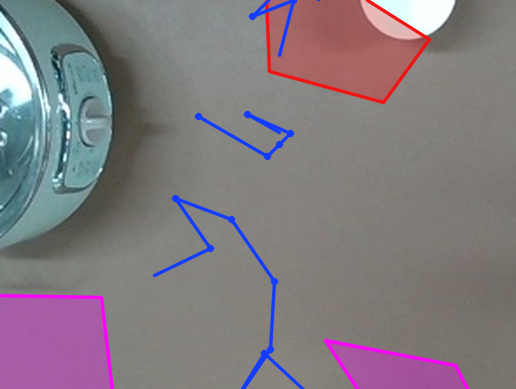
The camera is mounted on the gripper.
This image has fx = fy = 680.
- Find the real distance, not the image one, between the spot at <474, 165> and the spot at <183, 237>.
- 290 millimeters
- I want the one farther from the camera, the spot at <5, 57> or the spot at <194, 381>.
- The spot at <194, 381>
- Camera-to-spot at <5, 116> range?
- 615 millimeters
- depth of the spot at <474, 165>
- 617 millimeters
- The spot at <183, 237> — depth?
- 682 millimeters
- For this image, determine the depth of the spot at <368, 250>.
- 649 millimeters
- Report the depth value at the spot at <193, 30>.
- 650 millimeters
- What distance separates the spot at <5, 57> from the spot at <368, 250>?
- 358 millimeters
